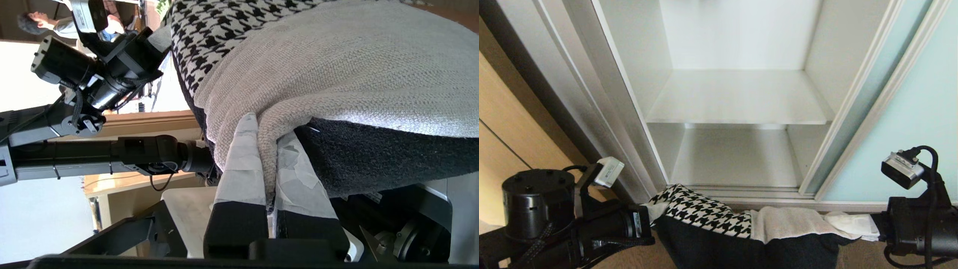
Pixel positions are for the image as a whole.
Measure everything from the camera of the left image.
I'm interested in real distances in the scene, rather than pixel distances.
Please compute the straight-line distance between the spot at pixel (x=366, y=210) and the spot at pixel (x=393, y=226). 2.3 inches
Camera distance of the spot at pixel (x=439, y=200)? 15.5 inches
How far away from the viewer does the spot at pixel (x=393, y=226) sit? 17.6 inches
